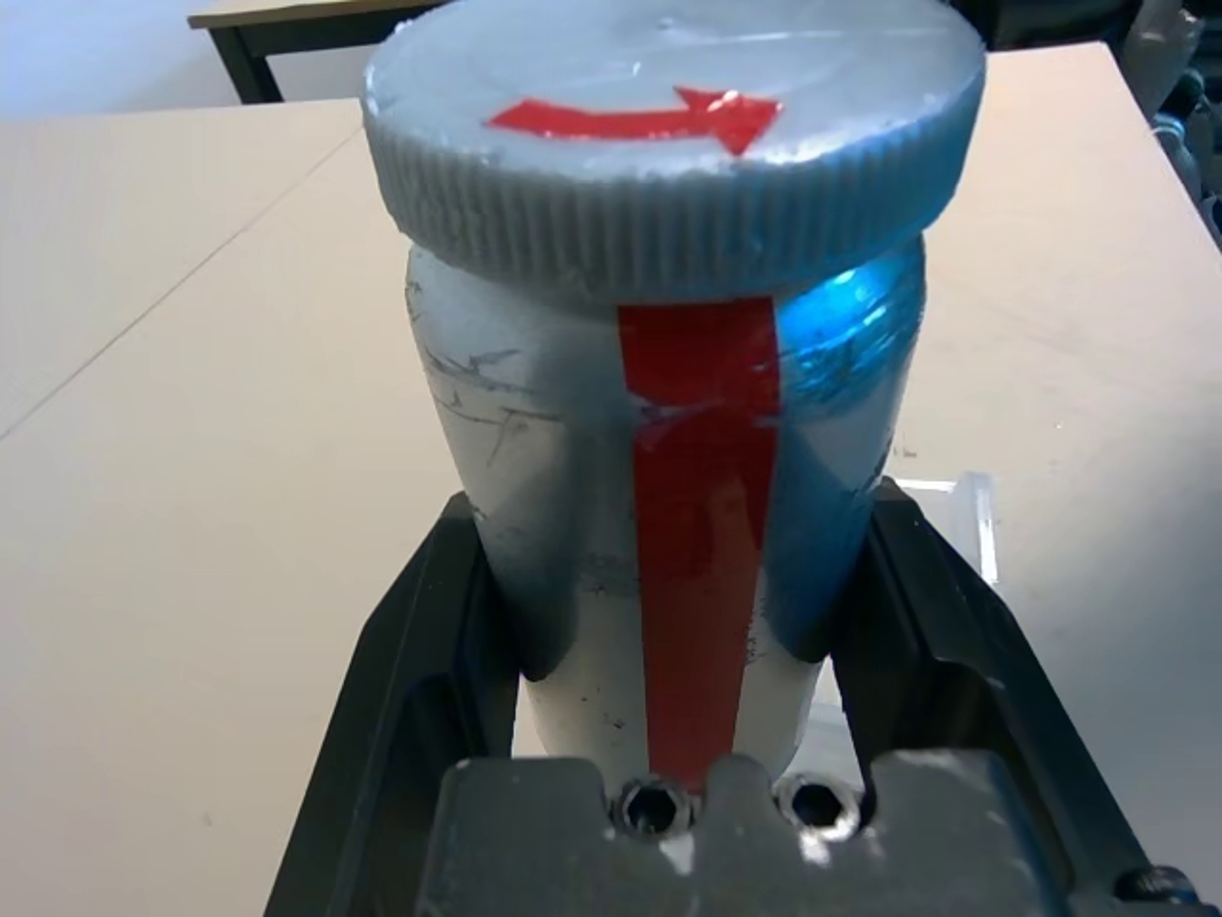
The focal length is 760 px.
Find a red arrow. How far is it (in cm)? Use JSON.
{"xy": [640, 119], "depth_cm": 6.1}
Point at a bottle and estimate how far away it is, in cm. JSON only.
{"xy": [556, 480], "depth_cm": 7.9}
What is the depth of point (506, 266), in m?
0.06
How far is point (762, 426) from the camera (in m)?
0.07
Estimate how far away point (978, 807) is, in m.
0.07
